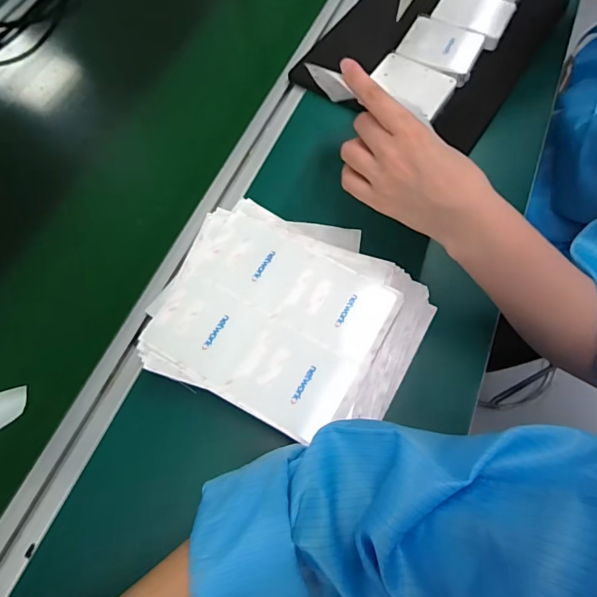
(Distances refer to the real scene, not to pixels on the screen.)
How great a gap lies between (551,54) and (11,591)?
805mm

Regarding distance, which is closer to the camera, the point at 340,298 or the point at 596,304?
the point at 596,304

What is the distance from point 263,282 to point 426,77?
339 mm

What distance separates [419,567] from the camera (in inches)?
9.70

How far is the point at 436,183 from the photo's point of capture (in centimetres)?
33.0

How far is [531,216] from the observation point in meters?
0.554

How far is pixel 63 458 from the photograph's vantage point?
375 mm

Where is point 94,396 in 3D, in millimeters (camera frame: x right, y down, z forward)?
(-189, 91, 400)

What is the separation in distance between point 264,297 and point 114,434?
18.1cm

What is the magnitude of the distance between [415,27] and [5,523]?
70.1 cm

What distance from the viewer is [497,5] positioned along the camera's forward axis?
0.578 metres

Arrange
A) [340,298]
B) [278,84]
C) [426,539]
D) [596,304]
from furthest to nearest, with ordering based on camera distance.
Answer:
1. [278,84]
2. [340,298]
3. [596,304]
4. [426,539]

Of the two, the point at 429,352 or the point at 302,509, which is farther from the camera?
the point at 429,352

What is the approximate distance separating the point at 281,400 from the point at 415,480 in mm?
141

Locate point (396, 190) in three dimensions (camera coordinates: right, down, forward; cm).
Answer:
(7.8, -8.6, 34.4)

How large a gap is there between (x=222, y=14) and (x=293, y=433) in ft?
3.815

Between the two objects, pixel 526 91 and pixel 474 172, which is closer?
pixel 474 172

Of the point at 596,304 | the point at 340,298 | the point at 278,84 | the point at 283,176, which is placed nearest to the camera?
the point at 596,304

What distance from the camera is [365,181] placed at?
35.9 cm

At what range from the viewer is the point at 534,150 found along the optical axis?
1.729ft

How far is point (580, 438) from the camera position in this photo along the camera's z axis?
25.3 cm

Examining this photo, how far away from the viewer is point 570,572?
187 mm

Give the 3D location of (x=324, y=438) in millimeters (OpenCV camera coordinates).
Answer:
(17, 92, 282)
